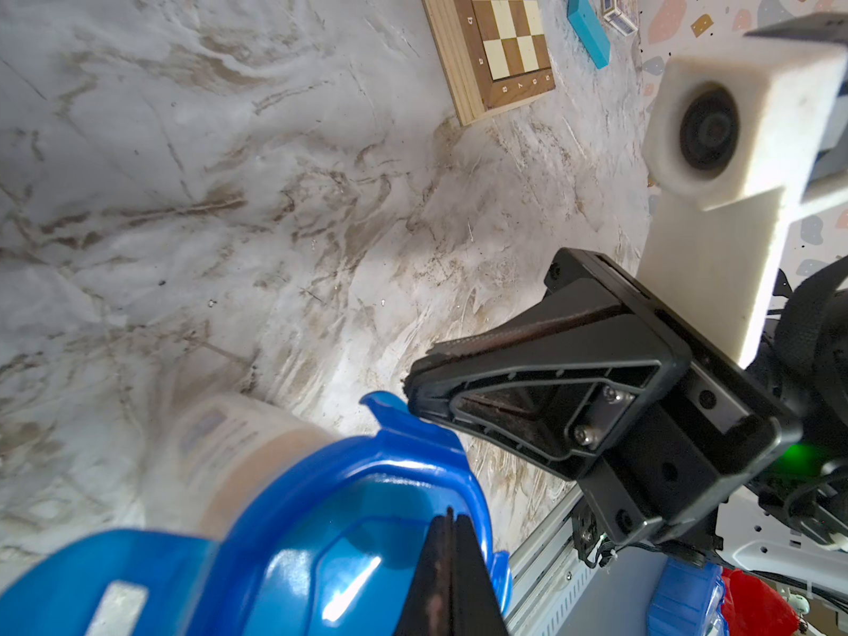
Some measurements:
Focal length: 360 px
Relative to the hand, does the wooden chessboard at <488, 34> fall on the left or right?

right

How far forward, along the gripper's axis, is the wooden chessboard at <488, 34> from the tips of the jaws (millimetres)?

282 millimetres

